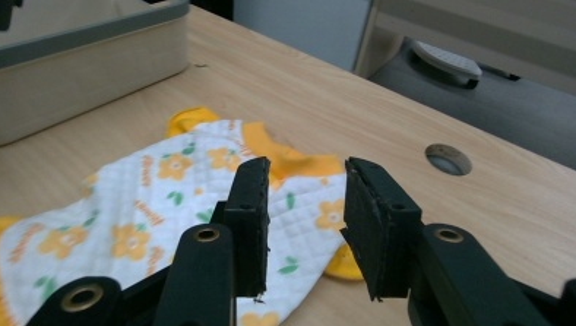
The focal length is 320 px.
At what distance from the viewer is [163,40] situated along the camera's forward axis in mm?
351

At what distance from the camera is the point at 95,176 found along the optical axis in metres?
0.24

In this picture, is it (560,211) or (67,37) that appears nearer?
(67,37)

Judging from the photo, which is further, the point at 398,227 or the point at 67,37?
the point at 67,37

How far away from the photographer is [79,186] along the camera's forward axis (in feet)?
0.86

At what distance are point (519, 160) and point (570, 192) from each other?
53 millimetres

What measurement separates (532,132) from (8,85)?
1.71 m

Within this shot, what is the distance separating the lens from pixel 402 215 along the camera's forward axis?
0.240 ft

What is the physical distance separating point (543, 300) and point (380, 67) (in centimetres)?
173.8

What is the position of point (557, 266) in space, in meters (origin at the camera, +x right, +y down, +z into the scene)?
(0.219, 0.084, 0.262)

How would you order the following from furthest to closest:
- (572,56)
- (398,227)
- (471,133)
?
1. (572,56)
2. (471,133)
3. (398,227)

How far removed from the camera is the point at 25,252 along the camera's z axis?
0.650ft

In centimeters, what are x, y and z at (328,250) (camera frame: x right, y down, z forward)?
(2.8, 6.2, 22.5)

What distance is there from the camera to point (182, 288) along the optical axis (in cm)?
5.3

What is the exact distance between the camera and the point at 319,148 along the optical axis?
1.088ft

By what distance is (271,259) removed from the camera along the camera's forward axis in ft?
0.73

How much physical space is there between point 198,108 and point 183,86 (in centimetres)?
6.5

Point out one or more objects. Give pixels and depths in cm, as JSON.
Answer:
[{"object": "bin", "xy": [81, 63], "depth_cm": 29.3}, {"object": "dress", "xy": [161, 201], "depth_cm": 24.3}]
